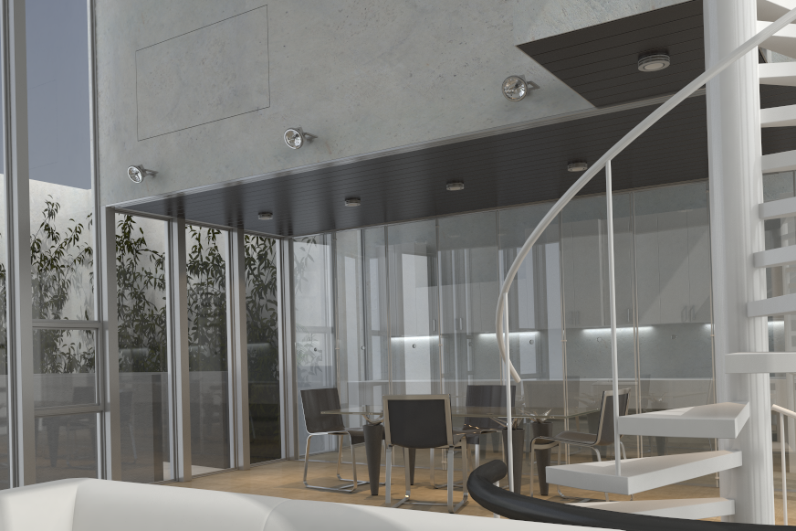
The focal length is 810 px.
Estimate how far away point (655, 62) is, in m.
4.106
